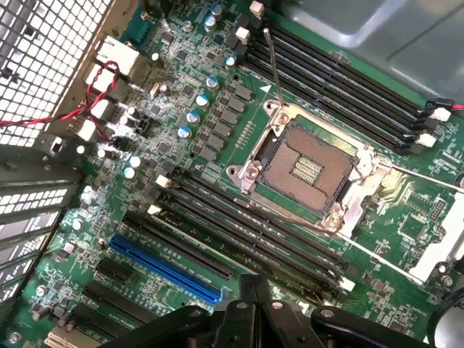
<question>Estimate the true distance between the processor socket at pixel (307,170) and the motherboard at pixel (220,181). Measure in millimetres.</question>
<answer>It's about 66 mm.</answer>
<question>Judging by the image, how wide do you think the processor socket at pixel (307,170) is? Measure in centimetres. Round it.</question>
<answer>That'd be about 6 cm.</answer>
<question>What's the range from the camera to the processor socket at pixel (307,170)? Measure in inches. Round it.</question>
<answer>I'd estimate 8 in.</answer>
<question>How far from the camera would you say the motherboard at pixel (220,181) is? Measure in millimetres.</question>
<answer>It's roughly 214 mm from the lens.</answer>
